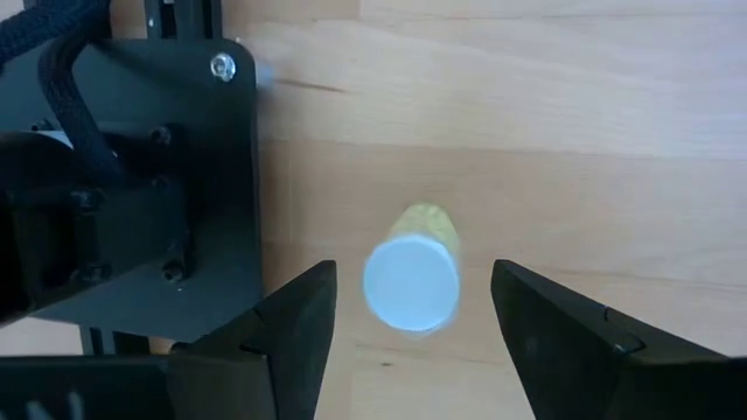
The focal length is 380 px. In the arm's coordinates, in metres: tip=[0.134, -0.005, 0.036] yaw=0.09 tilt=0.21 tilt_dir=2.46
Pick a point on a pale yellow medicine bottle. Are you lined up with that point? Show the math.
Pale yellow medicine bottle: pixel (410, 279)
Spot straight below the gripper: (411, 279)
Offset right in the image ≈ 0.000 m
Offset up in the image ≈ 0.004 m
Image right, in the arm's axes = (cos(yaw), sin(yaw)) = (cos(0.09), sin(0.09)) = (0.996, 0.090)
Image up, in the arm's axes = (-sin(yaw), cos(yaw)) = (-0.090, 0.996)
Move = offset right × image right + offset up × image up = 0.000 × (0.996, 0.090) + 0.004 × (-0.090, 0.996) = (0.000, 0.004) m
New position = tip + move = (0.134, -0.005) + (0.000, 0.004) = (0.134, -0.001) m
Length of the move = √(0.000² + 0.004²) = 0.004 m
Lined up (within 0.02 m)? 0.004 < 0.02, so yes
